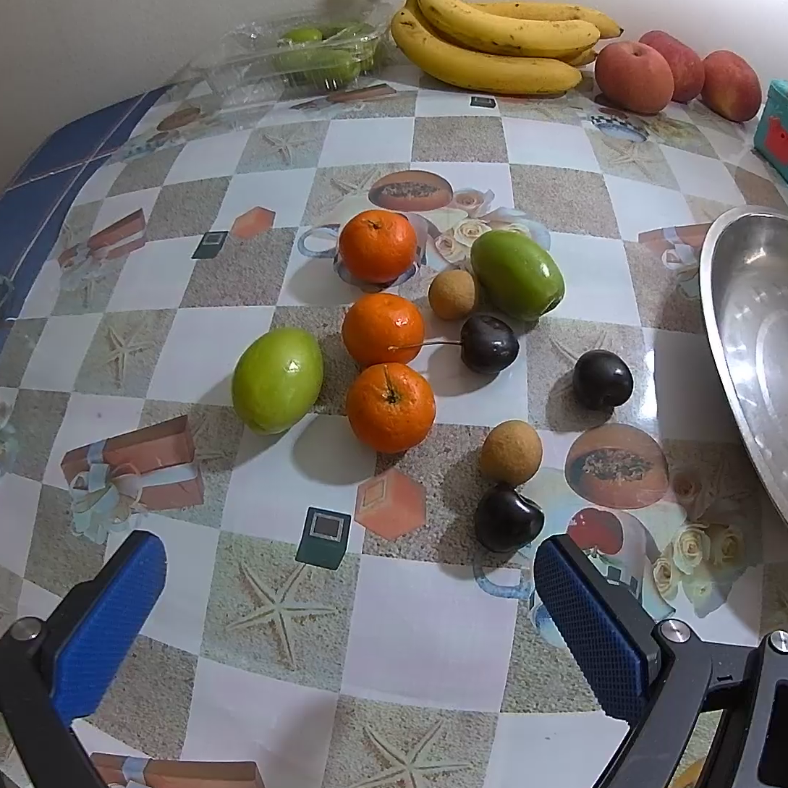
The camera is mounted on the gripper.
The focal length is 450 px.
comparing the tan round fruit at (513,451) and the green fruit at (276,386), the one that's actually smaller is the tan round fruit.
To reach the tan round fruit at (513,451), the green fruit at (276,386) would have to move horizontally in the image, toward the right.
